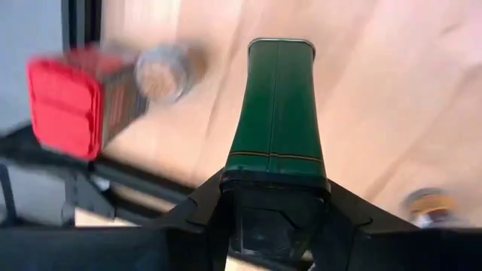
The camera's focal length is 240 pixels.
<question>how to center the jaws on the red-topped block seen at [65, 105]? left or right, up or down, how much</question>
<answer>4.8 inches left, then 0.9 inches up.</answer>
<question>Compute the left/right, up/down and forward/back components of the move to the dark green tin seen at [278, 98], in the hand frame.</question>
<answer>0.1 inches right, then 1.5 inches up, then 0.2 inches back.</answer>
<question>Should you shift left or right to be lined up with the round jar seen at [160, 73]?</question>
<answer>Left.</answer>
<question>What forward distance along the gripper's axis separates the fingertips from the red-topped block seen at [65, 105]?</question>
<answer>2.0 inches.</answer>
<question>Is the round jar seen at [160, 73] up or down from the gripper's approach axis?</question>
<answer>Up.</answer>
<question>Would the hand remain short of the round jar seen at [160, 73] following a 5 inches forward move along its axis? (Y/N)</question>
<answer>N.</answer>
